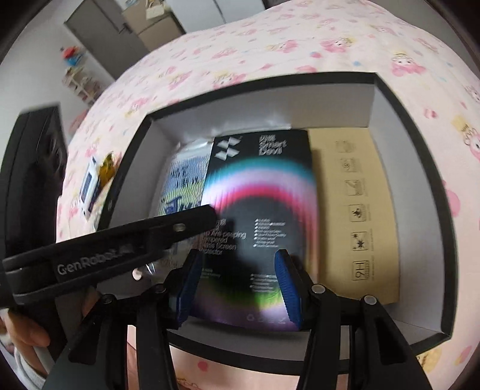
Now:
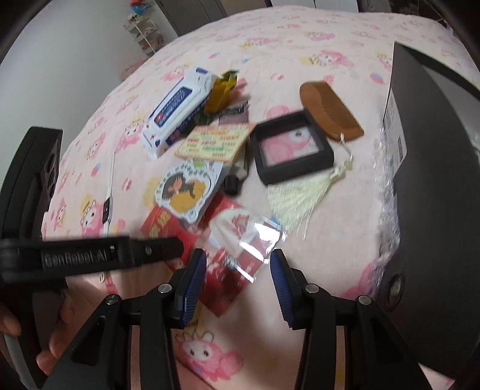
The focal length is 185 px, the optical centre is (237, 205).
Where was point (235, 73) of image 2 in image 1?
[111, 155]
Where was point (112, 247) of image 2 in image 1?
on the gripper
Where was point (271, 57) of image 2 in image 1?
[136, 126]
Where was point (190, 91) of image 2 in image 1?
[91, 176]
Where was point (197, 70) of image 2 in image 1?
[92, 159]
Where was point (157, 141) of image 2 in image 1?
[84, 212]
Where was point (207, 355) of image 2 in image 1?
hidden
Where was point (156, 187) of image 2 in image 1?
hidden
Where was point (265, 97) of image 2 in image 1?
hidden
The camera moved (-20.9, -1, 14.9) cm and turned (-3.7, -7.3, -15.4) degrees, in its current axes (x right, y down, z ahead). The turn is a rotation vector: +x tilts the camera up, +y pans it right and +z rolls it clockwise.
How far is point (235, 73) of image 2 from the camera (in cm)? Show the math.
Match in image 1: (111, 155)
Lens distortion: too large to triangulate
Estimated depth ≈ 23.4 cm
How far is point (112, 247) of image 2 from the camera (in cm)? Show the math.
Match in image 1: it moves with the camera, so can't triangulate
Estimated depth ≈ 7.8 cm
